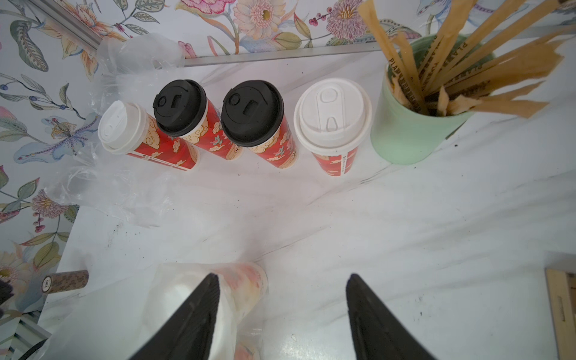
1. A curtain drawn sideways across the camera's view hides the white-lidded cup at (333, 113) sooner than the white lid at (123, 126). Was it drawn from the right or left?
right
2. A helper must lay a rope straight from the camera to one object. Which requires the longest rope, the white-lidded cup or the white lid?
the white lid
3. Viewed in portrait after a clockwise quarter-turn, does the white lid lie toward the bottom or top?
top
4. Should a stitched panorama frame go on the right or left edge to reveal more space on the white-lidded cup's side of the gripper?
right
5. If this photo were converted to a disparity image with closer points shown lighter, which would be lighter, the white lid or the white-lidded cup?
the white-lidded cup
